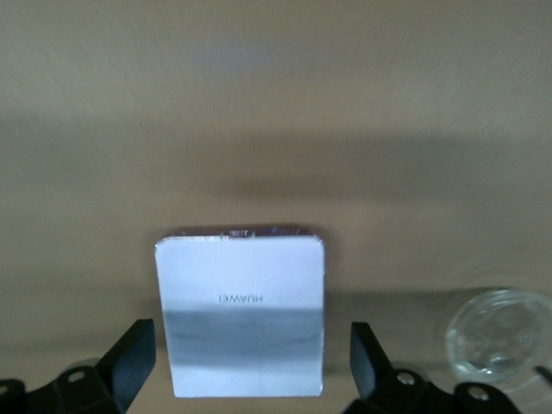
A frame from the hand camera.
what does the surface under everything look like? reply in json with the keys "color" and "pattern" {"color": "beige", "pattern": "plain"}
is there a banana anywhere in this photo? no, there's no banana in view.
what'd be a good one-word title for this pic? huawei
Compute the depth of the point at 247,400 in camera coordinates. 18.2 centimeters
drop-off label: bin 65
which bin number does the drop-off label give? the label says bin 65.
